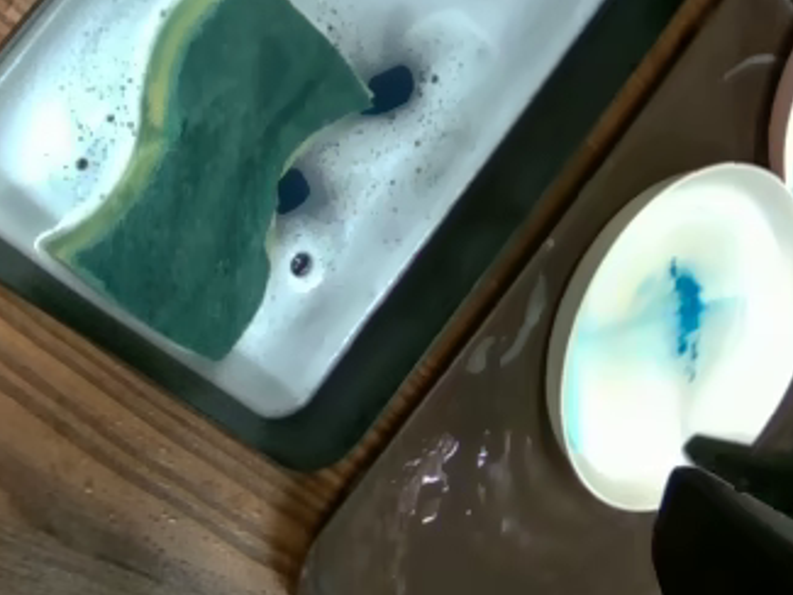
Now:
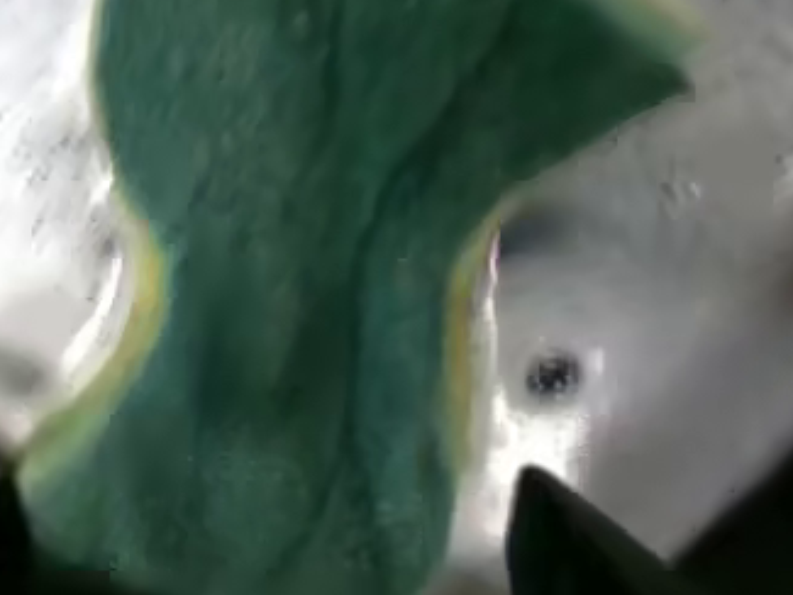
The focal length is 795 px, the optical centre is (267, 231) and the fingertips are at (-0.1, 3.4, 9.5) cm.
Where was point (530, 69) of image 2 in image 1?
[328, 86]
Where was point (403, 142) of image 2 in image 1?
[283, 103]
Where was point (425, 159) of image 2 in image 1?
[287, 113]
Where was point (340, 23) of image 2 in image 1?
[278, 53]
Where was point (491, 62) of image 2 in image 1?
[317, 80]
